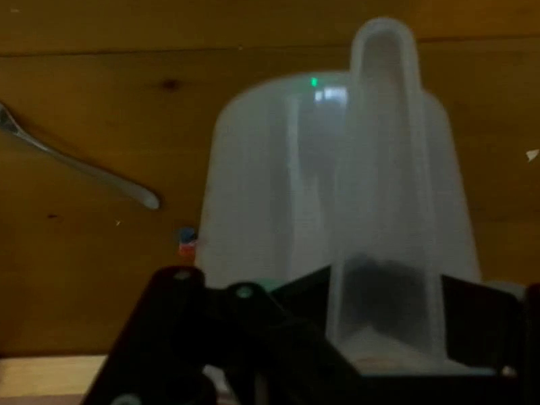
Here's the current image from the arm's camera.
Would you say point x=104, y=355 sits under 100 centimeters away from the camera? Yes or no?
yes
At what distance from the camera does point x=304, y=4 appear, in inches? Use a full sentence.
From where the picture was taken, point x=304, y=4 is about 12.4 inches away.
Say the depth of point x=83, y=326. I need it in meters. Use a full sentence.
Point x=83, y=326 sits 0.476 meters from the camera.
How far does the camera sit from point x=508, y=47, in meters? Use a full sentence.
The z-distance from the camera to point x=508, y=47 is 0.330 meters.
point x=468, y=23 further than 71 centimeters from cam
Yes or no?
no
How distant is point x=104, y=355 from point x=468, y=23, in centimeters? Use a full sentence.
The estimated distance from point x=104, y=355 to point x=468, y=23 is 43.7 centimeters.
